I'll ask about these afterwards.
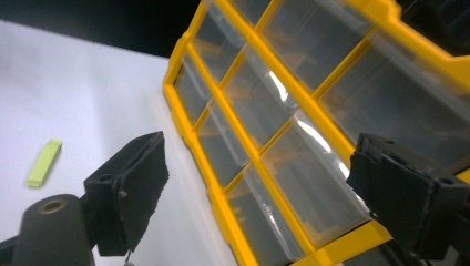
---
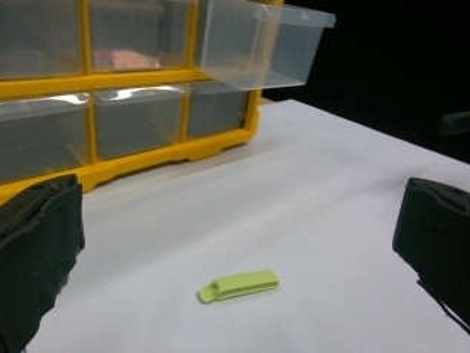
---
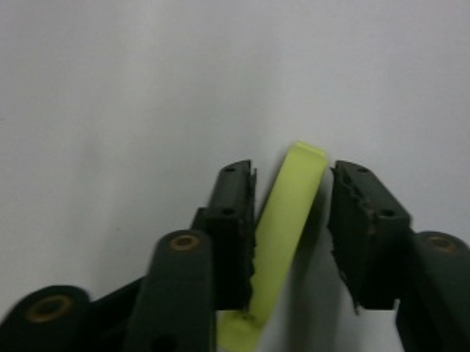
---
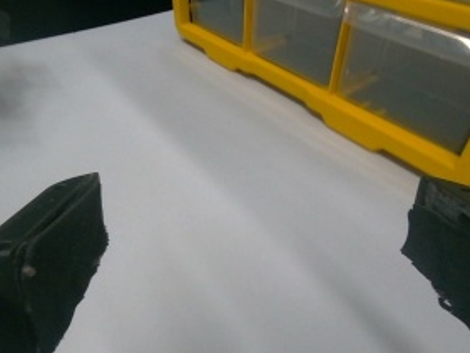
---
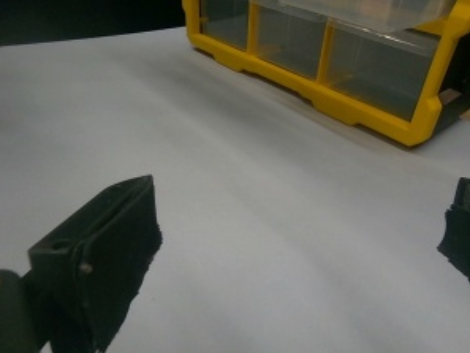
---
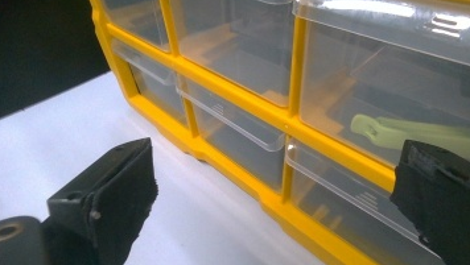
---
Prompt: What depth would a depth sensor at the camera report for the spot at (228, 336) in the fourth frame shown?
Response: around 18.9 cm

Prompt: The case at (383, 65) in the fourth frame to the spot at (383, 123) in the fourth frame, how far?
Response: around 4.4 cm

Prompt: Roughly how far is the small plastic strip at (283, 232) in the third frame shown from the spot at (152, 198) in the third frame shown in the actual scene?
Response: around 4.7 cm

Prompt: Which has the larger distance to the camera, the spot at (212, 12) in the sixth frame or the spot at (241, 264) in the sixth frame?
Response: the spot at (241, 264) in the sixth frame

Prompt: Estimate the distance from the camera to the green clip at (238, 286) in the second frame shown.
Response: around 24.3 cm

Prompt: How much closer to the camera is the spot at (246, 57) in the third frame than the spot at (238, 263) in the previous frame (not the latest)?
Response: 9.2 cm

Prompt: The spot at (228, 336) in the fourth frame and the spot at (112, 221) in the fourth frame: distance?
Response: around 11.2 cm

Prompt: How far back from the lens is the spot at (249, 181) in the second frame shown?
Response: around 40.5 cm

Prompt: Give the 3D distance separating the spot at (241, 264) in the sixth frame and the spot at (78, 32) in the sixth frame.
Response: around 39.6 cm

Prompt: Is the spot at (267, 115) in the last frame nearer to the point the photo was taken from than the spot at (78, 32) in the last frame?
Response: yes

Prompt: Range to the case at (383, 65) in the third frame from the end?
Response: around 27.7 cm

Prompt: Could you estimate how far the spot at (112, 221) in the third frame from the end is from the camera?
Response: around 24.6 cm

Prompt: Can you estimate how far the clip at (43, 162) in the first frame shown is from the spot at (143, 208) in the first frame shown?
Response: around 26.5 cm

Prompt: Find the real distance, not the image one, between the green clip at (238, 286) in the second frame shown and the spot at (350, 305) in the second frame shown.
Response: around 9.4 cm

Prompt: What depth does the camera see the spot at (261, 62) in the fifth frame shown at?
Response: around 44.3 cm

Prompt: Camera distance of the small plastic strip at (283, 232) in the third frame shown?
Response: around 9.5 cm

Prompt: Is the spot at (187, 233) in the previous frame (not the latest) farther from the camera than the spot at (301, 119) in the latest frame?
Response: yes

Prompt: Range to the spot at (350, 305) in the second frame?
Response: around 26.4 cm

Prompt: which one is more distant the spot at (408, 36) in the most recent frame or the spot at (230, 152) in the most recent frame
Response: the spot at (230, 152) in the most recent frame

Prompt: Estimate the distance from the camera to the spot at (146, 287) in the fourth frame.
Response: around 20.9 cm

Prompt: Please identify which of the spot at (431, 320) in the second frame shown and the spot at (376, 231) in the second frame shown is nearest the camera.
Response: the spot at (431, 320) in the second frame shown

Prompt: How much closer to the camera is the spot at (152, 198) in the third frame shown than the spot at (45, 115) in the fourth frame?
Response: 22.9 cm

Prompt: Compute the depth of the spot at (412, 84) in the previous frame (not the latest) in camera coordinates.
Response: around 30.0 cm

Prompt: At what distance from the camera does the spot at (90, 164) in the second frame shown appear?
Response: around 32.7 cm

